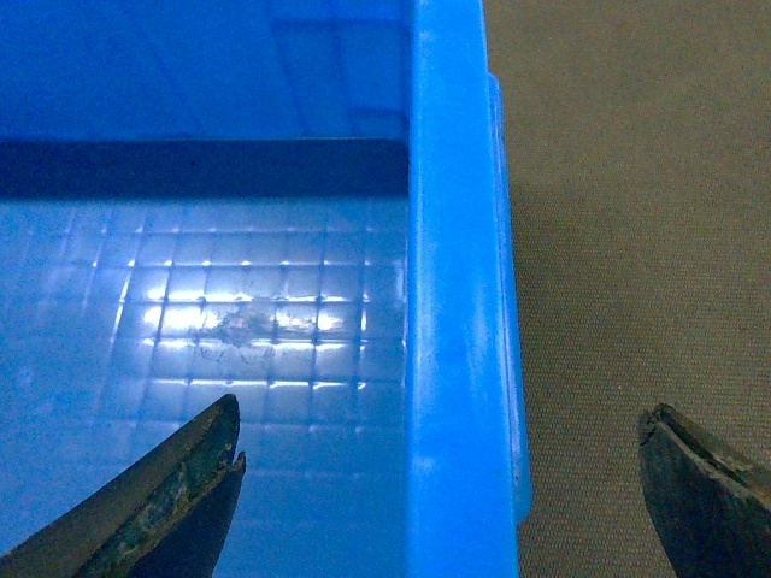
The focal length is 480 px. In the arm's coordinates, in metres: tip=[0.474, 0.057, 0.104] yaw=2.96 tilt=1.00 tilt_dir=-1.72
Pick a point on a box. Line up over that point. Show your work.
Box: at (241, 320)
Spot straight below the gripper: (437, 407)
Offset right in the picture ≈ -0.097 m
Offset up in the picture ≈ 0.078 m
Picture right, in the arm's axes = (cos(yaw), sin(yaw)) = (cos(2.96), sin(2.96)) = (-0.984, 0.181)
Picture up, in the arm's axes = (-sin(yaw), cos(yaw)) = (-0.181, -0.984)
Move = offset right × picture right + offset up × picture up = -0.097 × (-0.984, 0.181) + 0.078 × (-0.181, -0.984) = (0.081, -0.094) m
Goal = tip + move = (0.474, 0.057) + (0.081, -0.094) = (0.555, -0.037) m
Distance to move = √(0.081² + (-0.094)²) = 0.124 m
Lined up before moving (within 0.02 m)? 0.124 ≥ 0.02, so no
